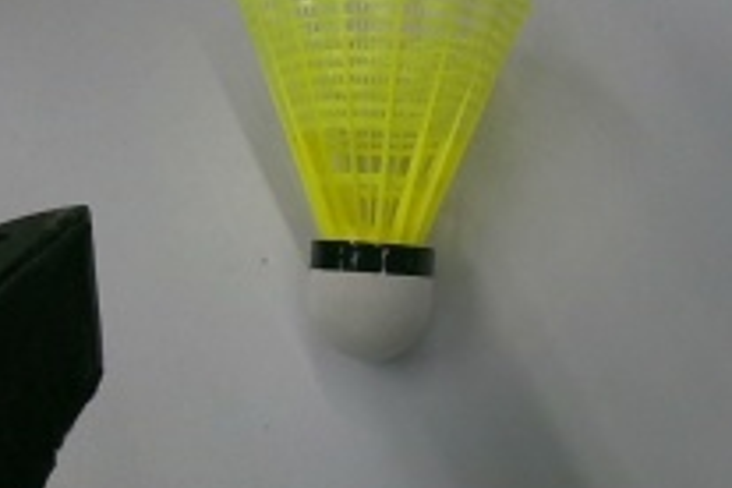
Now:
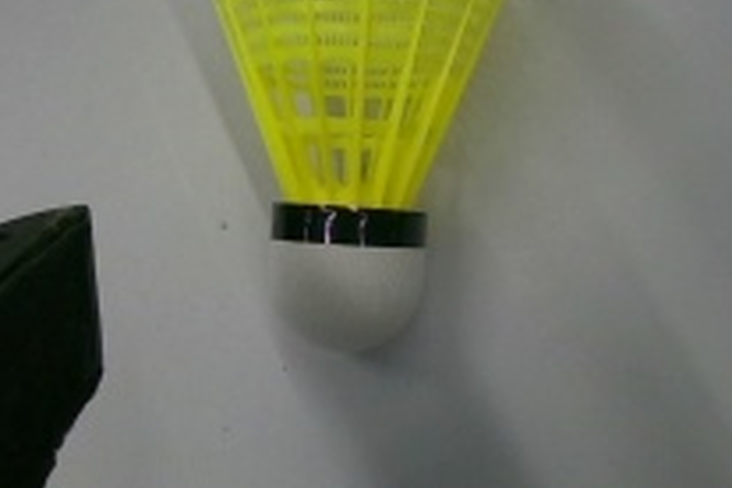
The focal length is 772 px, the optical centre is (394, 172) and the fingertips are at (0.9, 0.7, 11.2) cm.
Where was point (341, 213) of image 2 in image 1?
[367, 247]
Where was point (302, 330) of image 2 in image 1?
[333, 343]
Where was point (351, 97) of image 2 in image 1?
[378, 156]
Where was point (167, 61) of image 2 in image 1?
[216, 125]
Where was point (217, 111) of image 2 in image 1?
[258, 167]
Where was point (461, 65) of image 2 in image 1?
[463, 132]
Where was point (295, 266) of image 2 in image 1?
[329, 291]
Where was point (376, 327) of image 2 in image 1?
[394, 341]
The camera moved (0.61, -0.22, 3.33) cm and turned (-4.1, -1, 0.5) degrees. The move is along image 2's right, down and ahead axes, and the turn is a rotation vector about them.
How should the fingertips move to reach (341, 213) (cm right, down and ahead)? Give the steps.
In image 1: (367, 247)
Lens distortion: small
Corrected for the turn = (367, 247) rotated by (4.1, 1, -0.5) degrees = (381, 192)
Disparity in x = 381 - 341 = 40 px
Pixels from centre = 381 - 394 = -13 px
Depth = (focal length · move right - pixels from centre · move ahead) / disparity = (772 · 0.61 - (-13) · 3.33) / 40 = (470.92 - (-43.29)) / 40 = 514.21 / 40 = 12.9 cm
Right of the camera = (x - centre x) · depth / focal length = (341 - 394) · 12.9 / 772 = -0.9 cm
Down from the camera = (y - centre y) · depth / focal length = (213 - 172) · 12.9 / 772 = 0.7 cm
Offset = (right, down, depth) - fingertips = (-0.9, 0.7, 12.9) - (0.9, 0.7, 11.2) = (-1.8, 0.0, 1.7) cm
Between the fingers? maybe
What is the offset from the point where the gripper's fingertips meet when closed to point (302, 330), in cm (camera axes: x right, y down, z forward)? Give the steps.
In image 1: (333, 343)
Lens distortion: small
Corrected for the turn = (333, 343) rotated by (4.1, 1, -0.5) degrees = (348, 286)
Disparity in x = 348 - 302 = 46 px
Pixels from centre = 348 - 394 = -46 px
Depth = (focal length · move right - pixels from centre · move ahead) / disparity = (772 · 0.61 - (-46) · 3.33) / 46 = (470.92 - (-153.18)) / 46 = 624.1 / 46 = 13.6 cm
Right of the camera = (x - centre x) · depth / focal length = (302 - 394) · 13.6 / 772 = -1.6 cm
Down from the camera = (y - centre y) · depth / focal length = (330 - 172) · 13.6 / 772 = 2.8 cm
Offset = (right, down, depth) - fingertips = (-1.6, 2.8, 13.6) - (0.9, 0.7, 11.2) = (-2.5, 2.1, 2.4) cm
Between the fingers? no
